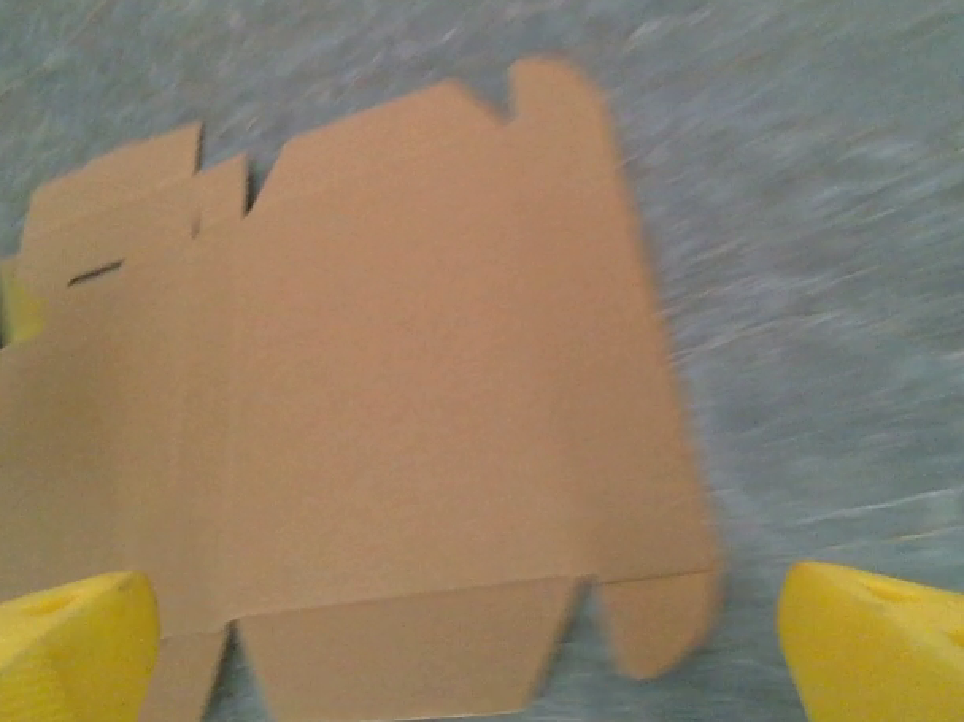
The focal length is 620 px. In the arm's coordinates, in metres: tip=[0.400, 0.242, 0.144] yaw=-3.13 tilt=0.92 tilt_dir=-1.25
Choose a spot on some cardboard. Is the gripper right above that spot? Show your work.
Cardboard: at (369, 413)
Going straight down, the gripper lands at: (606, 610)
Gap right in the image ≈ -0.089 m
Gap up in the image ≈ 0.077 m
Image right, in the arm's axes = (cos(yaw), sin(yaw)) = (cos(-3.13), sin(-3.13)) = (-1.000, -0.012)
Image up, in the arm's axes = (-sin(yaw), cos(yaw)) = (0.012, -1.000)
Move = gap right × image right + gap up × image up = -0.089 × (-1.000, -0.012) + 0.077 × (0.012, -1.000) = (0.090, -0.076) m
New position = tip + move = (0.400, 0.242) + (0.090, -0.076) = (0.490, 0.166) m
Distance to move = √(0.090² + (-0.076)²) = 0.118 m
Lined up (within 0.02 m)? 0.118 ≥ 0.02, so no
